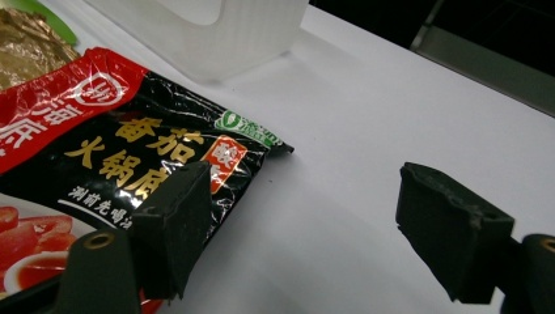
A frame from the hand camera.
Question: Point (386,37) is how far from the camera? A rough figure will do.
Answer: Approximately 146 cm.

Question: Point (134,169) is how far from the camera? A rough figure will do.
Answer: Approximately 14 cm.

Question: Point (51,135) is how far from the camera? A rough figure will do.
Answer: Approximately 15 cm.

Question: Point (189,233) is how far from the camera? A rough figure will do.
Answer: Approximately 7 cm.

